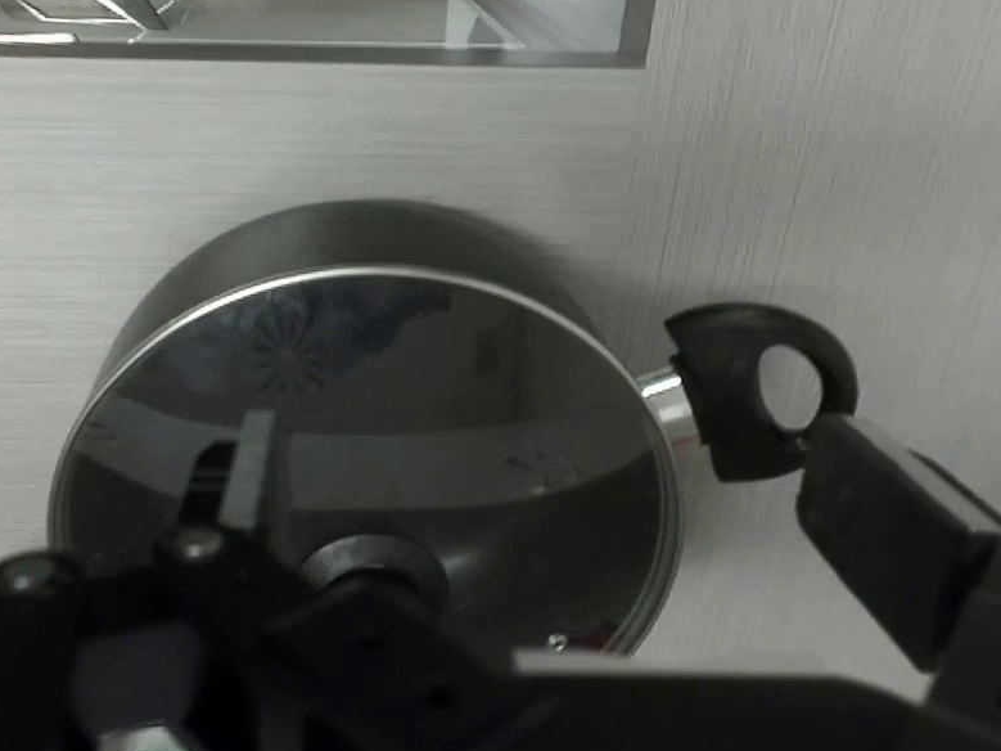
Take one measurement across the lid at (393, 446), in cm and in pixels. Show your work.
True size: about 22.0 cm
Opposite edges: (98, 392), (674, 498)
Size in pixels = sqrt((674 - 98)^2 + (498 - 392)^2) = 586 px
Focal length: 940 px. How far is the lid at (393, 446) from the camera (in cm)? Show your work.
Distance = focal length * true size / size in pixels = 940 * 22.0 / 586 = 35.3 cm
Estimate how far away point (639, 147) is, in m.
0.413
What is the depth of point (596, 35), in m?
0.417
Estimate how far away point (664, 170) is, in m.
0.418
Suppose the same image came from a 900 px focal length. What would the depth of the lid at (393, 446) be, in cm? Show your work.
Distance = focal length * true size / size in pixels = 900 * 22.0 / 586 = 33.8 cm
